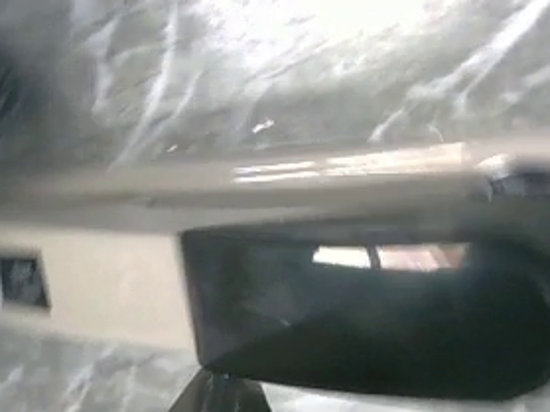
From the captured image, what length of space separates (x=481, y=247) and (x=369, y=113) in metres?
0.066

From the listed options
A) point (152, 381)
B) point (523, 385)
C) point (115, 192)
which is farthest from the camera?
point (152, 381)

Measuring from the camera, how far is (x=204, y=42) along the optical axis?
0.175 m

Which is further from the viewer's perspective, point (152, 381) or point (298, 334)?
point (152, 381)

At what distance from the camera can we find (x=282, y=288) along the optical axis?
119 mm

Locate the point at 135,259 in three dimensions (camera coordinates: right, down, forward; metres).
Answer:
(-0.025, 0.010, 0.139)

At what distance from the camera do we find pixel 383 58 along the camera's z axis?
161 millimetres

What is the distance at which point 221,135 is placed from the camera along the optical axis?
7.03 inches

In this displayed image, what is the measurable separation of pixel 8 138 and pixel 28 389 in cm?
7.4

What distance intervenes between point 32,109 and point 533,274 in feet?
0.456

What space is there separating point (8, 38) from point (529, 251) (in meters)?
0.143

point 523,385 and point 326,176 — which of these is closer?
point 523,385

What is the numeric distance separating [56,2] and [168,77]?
0.034 meters

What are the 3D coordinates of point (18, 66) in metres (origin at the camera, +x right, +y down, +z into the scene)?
(-0.064, -0.035, 0.195)

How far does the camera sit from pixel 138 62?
0.598 feet

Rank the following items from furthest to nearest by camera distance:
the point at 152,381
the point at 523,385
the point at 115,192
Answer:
the point at 152,381 > the point at 115,192 > the point at 523,385

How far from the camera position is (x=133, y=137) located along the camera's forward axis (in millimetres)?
188

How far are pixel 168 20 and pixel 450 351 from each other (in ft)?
0.343

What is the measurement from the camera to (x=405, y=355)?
0.362 feet

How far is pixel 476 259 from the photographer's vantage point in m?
0.104

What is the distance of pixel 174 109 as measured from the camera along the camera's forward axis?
7.15 inches

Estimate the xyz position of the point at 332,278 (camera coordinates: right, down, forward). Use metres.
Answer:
(0.008, 0.011, 0.114)
